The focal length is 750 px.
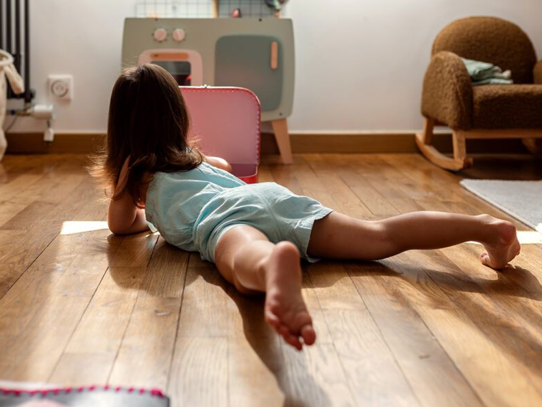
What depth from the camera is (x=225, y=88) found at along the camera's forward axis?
7.12 ft

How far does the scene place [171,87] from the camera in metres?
1.56

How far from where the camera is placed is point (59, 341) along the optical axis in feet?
3.61

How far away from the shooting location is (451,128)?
8.98 ft

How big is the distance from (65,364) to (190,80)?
202 cm

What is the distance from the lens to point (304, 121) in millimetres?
3334

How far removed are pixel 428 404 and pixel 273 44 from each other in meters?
2.19

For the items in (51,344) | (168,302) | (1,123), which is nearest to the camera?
(51,344)

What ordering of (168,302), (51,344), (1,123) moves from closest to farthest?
1. (51,344)
2. (168,302)
3. (1,123)

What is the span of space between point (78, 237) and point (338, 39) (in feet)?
6.17

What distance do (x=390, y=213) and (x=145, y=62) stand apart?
130cm

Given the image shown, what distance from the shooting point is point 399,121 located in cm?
336

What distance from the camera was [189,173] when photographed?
1.55 meters

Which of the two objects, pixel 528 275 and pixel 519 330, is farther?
pixel 528 275

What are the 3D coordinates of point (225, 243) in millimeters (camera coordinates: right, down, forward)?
(-81, 71, 1343)

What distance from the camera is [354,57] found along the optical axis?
3.30 metres

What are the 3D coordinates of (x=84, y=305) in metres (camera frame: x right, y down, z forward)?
(-0.31, 0.17, 1.26)

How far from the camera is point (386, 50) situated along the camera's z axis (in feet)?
10.8

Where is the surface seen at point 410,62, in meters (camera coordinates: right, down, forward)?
(0.62, -0.62, 3.30)

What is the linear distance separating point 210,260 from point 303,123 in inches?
75.1

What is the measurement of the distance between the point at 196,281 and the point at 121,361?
1.28 feet

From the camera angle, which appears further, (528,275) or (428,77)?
(428,77)
